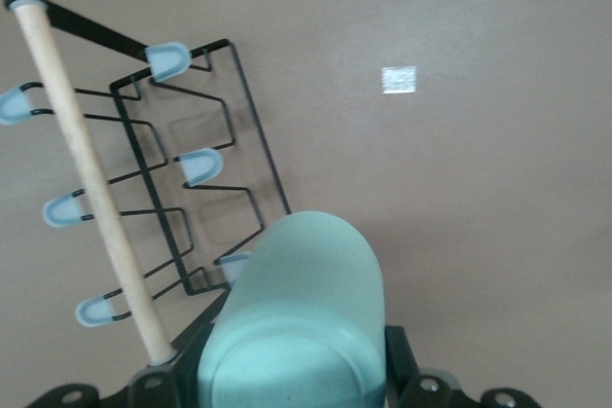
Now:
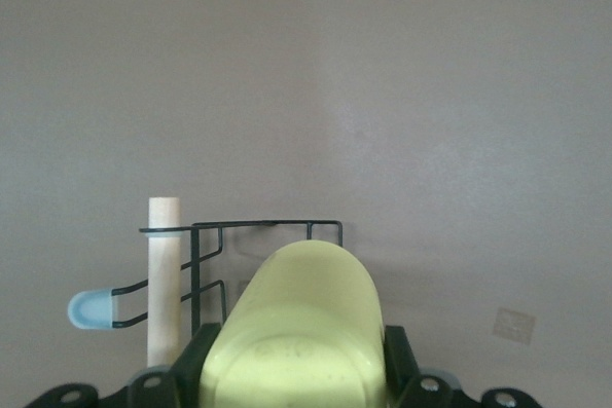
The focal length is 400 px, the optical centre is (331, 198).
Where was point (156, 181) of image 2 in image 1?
[68, 62]
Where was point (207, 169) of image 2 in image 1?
hidden
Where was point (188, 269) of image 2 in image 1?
[123, 128]
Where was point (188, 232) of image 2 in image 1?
[112, 97]
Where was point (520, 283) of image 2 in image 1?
[393, 43]
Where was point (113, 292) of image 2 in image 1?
[25, 89]
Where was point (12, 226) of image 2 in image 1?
out of view
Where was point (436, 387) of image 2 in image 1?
on the gripper
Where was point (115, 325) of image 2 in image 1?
[36, 113]
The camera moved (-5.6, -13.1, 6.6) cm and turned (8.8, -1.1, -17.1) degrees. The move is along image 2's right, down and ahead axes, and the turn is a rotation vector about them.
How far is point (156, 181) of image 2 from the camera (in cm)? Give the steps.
Same point in image 1: (68, 62)
Lens distortion: small
Corrected for the turn = (68, 62) rotated by (-8.8, 1.1, 17.1) degrees = (131, 63)
Disparity in y = 63 - 181 = -118 px
Pixels from centre = 63 - 198 = -135 px
Depth = (focal length * move down - pixels from centre * move ahead) / disparity = (400 * (-13.1) - (-135) * 6.6) / (-118) = (-5240 - (-891)) / (-118) = -4349 / (-118) = 36.9 cm
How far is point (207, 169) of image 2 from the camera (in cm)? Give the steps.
Same point in image 1: hidden, so can't triangulate
Depth: about 35.5 cm
